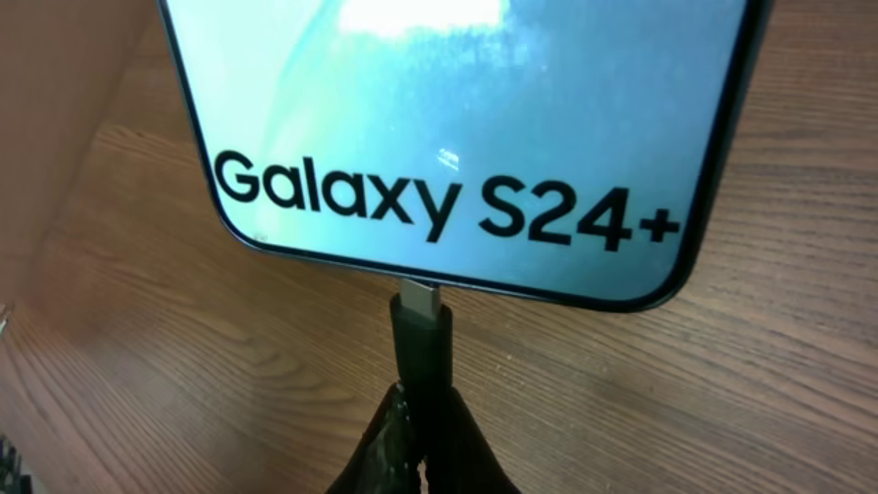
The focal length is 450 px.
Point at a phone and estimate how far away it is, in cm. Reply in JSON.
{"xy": [468, 143], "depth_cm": 5.8}
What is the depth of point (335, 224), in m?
0.069
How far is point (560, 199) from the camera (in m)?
0.058
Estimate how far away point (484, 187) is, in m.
0.060
